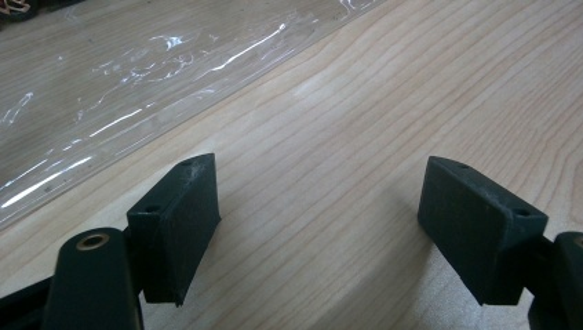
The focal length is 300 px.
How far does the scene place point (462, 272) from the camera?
2.95 inches

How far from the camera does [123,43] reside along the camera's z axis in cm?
14.6

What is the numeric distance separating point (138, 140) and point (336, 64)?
0.093 meters

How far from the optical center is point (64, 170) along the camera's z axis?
114 mm

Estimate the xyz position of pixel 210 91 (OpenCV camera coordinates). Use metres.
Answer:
(-0.036, -0.032, 0.132)

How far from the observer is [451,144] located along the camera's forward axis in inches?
4.73

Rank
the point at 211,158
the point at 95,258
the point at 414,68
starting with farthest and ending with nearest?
the point at 414,68, the point at 211,158, the point at 95,258

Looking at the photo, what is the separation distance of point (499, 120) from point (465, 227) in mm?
77

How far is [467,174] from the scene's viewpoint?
0.255 ft

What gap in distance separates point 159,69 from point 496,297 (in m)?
0.149

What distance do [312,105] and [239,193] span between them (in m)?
0.049

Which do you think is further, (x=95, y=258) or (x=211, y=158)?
(x=211, y=158)

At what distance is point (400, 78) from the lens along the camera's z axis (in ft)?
0.447

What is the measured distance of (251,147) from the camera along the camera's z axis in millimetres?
120

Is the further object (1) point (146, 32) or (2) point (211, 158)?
(1) point (146, 32)

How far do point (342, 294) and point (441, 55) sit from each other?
119mm

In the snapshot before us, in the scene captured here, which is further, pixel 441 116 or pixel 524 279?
pixel 441 116

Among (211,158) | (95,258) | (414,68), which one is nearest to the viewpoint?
(95,258)

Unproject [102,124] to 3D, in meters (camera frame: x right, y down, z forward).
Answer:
(-0.079, -0.017, 0.124)

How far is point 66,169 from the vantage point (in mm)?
115

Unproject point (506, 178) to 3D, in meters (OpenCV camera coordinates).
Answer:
(0.082, 0.005, 0.114)

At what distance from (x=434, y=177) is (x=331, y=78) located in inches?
2.76

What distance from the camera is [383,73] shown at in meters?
0.137
